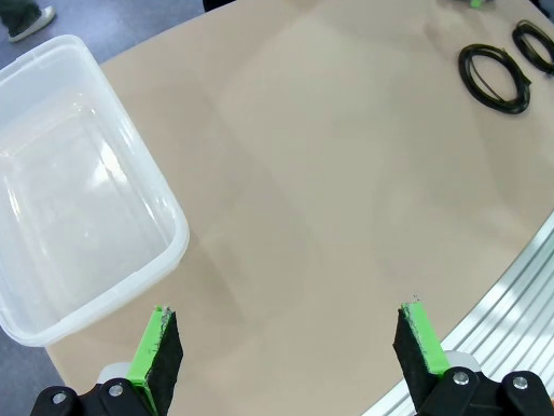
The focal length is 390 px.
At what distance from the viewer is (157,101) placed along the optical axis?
1.693 feet

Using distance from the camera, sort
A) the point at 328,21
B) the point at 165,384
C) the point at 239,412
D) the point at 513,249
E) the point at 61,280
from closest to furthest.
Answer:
the point at 165,384 → the point at 239,412 → the point at 61,280 → the point at 513,249 → the point at 328,21

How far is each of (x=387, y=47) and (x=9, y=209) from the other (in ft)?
2.043

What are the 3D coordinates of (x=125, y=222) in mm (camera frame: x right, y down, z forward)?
(-184, 17, 450)

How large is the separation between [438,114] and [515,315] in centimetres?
39.5

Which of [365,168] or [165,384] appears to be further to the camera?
[365,168]

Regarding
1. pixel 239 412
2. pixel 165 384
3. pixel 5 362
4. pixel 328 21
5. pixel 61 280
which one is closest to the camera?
pixel 165 384

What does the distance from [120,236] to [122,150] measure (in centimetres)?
11.6

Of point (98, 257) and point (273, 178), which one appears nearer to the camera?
point (98, 257)

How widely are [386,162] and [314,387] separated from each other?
306 millimetres

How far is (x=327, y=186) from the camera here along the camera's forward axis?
1.623 feet

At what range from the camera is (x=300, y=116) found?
529 mm

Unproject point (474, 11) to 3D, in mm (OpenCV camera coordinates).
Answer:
(415, -419, 680)

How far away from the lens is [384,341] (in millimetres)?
432

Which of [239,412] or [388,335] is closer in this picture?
[239,412]

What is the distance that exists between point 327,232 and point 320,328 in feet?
0.382

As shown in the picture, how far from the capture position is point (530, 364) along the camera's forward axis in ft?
1.896

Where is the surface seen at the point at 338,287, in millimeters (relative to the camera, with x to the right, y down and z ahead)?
(73, 93, 450)

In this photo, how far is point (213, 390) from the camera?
1.295 ft

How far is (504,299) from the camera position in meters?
0.617

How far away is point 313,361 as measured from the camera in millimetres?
417

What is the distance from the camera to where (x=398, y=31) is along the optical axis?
618mm

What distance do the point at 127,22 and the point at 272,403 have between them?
6.132ft
